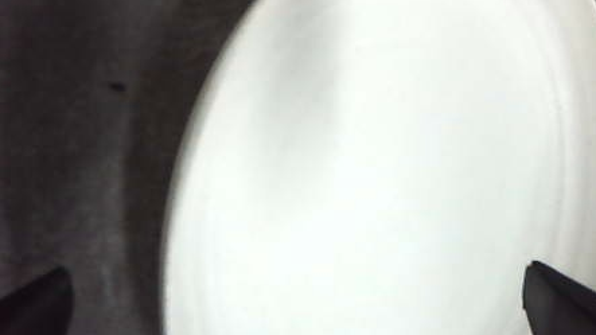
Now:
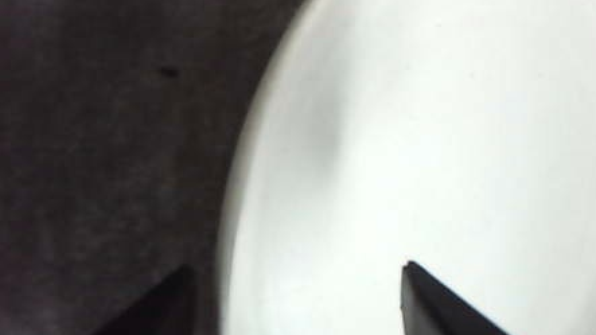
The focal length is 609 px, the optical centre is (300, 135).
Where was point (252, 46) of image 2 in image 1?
[191, 65]
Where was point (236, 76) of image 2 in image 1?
[177, 91]
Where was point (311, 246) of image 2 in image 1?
[247, 243]
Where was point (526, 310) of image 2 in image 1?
[444, 303]
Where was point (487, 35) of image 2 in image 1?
[400, 57]
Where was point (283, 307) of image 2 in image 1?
[221, 299]
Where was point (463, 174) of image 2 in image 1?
[383, 179]
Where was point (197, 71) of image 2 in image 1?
[142, 87]
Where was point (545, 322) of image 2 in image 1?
[462, 314]
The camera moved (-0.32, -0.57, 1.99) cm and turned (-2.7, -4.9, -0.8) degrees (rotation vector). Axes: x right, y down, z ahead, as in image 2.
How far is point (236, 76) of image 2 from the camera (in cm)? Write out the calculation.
Match in image 1: (177, 91)
Lens distortion: small
Corrected for the turn = (177, 91) rotated by (2.7, 4.9, 0.8) degrees = (231, 61)
Parallax in y = 61 - 76 = -15 px
Pixels from centre = 61 - 135 = -74 px
Depth = (focal length * move down - pixels from centre * move ahead) / parallax = (609 * (-0.57) - (-74) * 1.99) / (-15) = (-347.13 - (-147.26)) / (-15) = -199.87 / (-15) = 13.3 cm
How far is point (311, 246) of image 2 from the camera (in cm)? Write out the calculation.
Match in image 1: (247, 243)
Lens distortion: small
Corrected for the turn = (247, 243) rotated by (2.7, 4.9, 0.8) degrees = (298, 213)
Parallax in y = 213 - 246 = -33 px
Pixels from centre = 213 - 135 = 78 px
Depth = (focal length * move down - pixels from centre * move ahead) / parallax = (609 * (-0.57) - 78 * 1.99) / (-33) = (-347.13 - 155.22) / (-33) = -502.35 / (-33) = 15.2 cm
